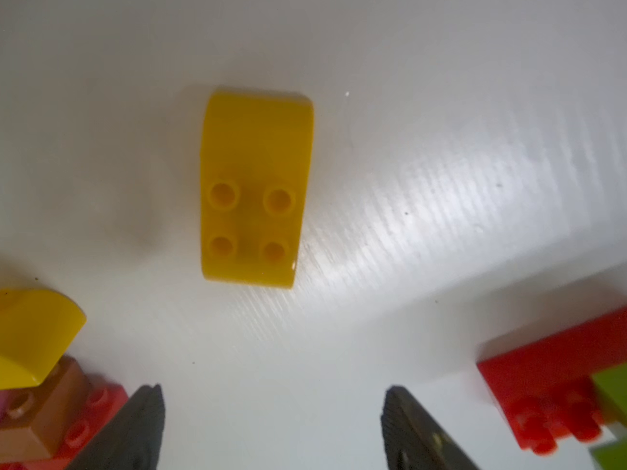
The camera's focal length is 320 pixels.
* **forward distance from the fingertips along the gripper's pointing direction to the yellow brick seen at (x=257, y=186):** 0.027 m
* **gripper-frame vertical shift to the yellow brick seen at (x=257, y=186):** up by 0.054 m
